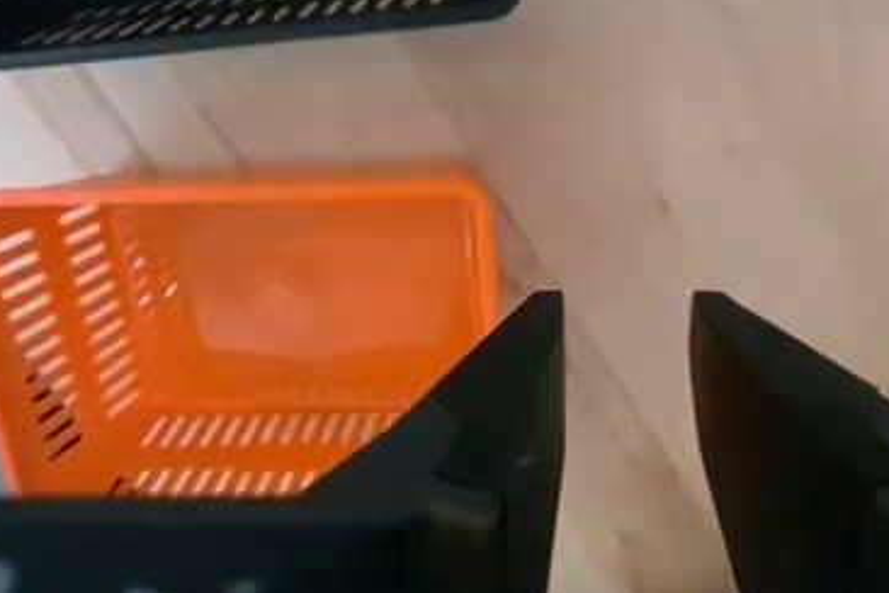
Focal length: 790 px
sideways and up-down end effector shift to the orange basket at (217,324): left 5 inches and down 3 inches
fingers to the orange basket at (217,324) forward along the tool axis: 6 inches
